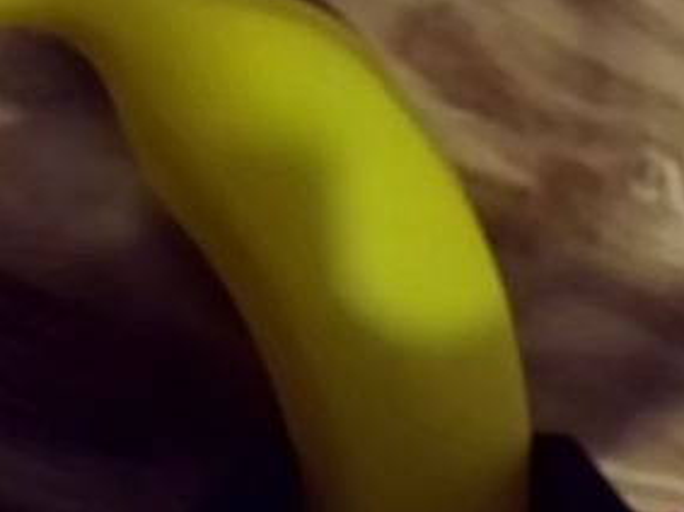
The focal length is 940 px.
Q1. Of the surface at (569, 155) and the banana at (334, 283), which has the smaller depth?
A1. the banana at (334, 283)

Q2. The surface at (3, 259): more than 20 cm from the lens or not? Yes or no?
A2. no

